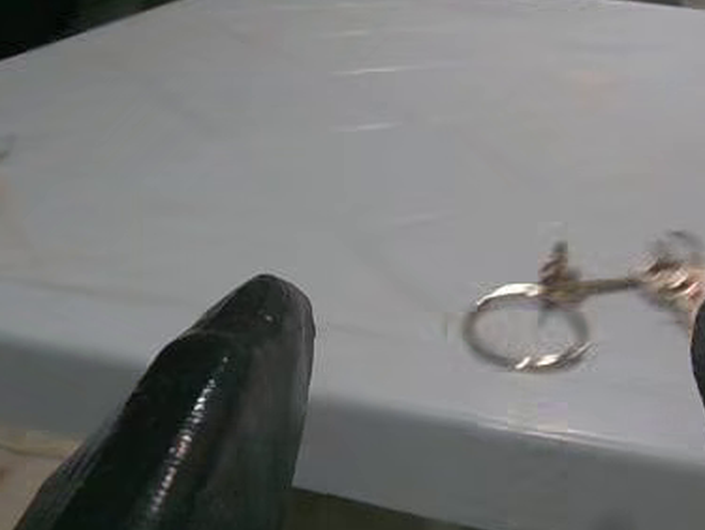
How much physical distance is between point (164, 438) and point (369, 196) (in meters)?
0.30

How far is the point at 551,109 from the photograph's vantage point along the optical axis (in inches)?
19.44

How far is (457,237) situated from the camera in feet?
1.06

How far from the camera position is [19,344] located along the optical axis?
267 millimetres

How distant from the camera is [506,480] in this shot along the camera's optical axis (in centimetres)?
23.3

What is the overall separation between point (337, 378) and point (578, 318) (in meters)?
0.09

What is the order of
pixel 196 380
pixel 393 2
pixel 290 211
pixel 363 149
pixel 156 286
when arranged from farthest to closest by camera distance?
1. pixel 393 2
2. pixel 363 149
3. pixel 290 211
4. pixel 156 286
5. pixel 196 380

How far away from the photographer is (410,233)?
1.068 feet

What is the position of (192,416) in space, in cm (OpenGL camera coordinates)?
(-1.4, -1.3, -6.9)

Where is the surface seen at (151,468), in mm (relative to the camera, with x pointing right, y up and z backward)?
(-16, -16, -63)

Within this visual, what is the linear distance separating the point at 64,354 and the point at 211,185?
12.5cm

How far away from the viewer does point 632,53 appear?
67.0 cm

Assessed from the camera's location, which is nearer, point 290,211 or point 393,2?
point 290,211

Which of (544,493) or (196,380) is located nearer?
(196,380)

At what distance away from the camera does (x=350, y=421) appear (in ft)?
0.79

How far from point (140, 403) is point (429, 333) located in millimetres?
195

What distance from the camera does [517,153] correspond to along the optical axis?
42.0cm

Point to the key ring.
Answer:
(525, 329)
